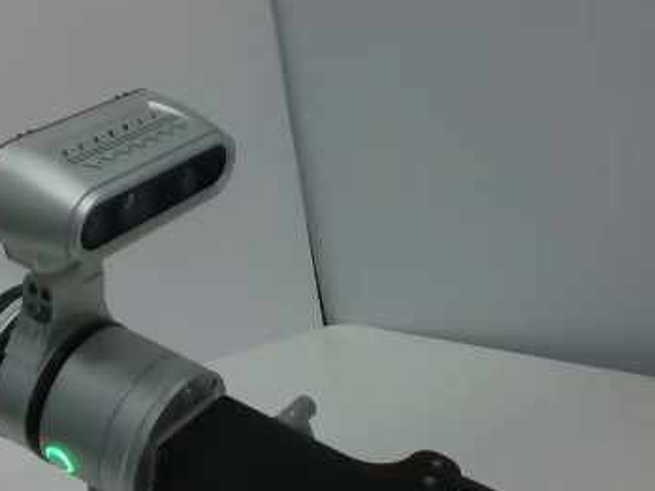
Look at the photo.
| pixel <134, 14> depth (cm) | 87.2 |
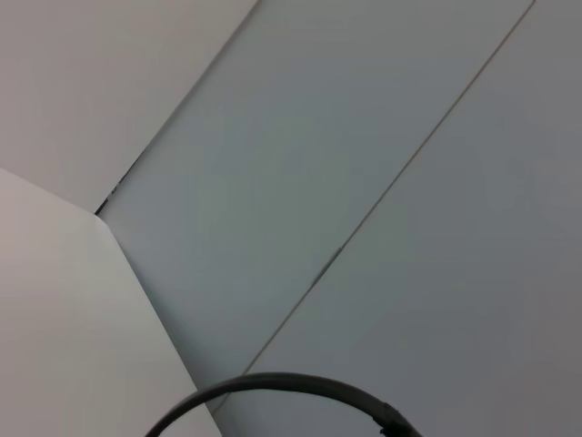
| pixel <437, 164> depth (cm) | 50.8 |
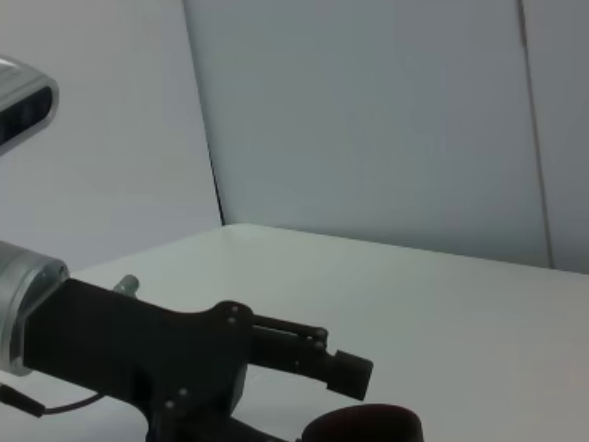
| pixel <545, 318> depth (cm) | 59.7 |
